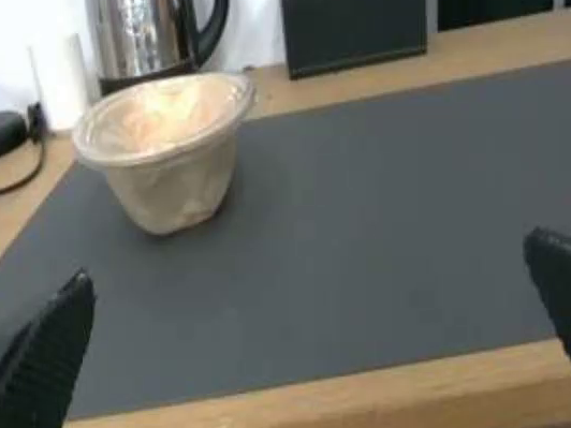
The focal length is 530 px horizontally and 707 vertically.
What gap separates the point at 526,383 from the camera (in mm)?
222

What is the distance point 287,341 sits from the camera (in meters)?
0.266

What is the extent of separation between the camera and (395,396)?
0.226 m

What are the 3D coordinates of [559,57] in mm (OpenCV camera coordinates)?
(309, -132, 604)

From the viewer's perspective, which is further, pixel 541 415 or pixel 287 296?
pixel 287 296

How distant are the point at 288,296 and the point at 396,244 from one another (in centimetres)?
7.4

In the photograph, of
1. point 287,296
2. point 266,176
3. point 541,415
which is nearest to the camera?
point 541,415

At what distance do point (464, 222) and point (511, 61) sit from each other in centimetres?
35.4

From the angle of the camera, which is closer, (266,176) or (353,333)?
(353,333)

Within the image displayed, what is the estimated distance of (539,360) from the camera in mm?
230

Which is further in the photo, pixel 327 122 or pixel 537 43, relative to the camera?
pixel 537 43

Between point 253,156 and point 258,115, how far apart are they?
125 millimetres

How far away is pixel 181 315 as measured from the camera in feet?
0.987

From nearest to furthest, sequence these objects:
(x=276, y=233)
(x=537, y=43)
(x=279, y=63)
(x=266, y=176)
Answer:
(x=276, y=233)
(x=266, y=176)
(x=537, y=43)
(x=279, y=63)

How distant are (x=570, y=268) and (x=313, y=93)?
0.564m

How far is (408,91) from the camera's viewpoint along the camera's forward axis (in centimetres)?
59.2

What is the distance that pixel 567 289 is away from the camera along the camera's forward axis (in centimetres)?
10.8

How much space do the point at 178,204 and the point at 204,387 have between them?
140 millimetres

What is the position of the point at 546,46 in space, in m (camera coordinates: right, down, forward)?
(0.322, -0.154, 0.660)

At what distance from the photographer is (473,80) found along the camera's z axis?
0.581 metres

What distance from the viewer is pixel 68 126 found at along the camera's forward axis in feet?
2.229

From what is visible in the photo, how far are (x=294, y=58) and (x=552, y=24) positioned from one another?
0.370 meters

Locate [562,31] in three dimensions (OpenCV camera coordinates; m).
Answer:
(0.367, -0.180, 0.710)
